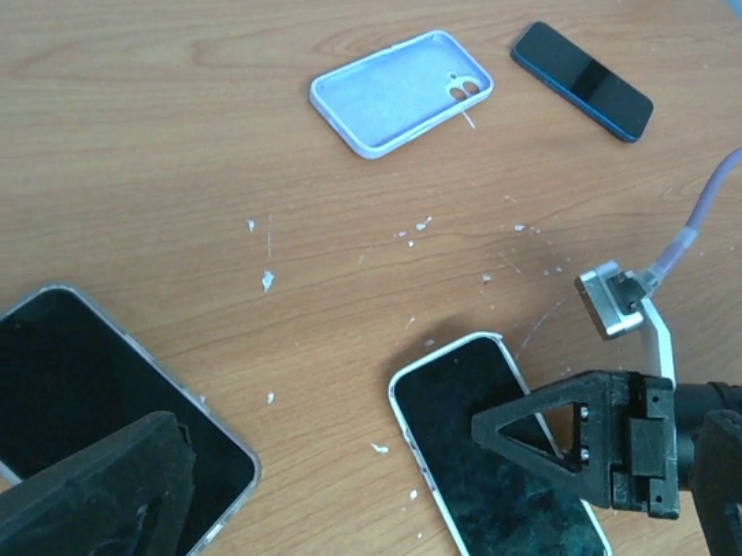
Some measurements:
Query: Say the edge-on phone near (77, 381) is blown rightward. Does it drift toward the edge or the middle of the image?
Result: The middle
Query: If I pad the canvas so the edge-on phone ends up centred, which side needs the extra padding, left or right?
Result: Left
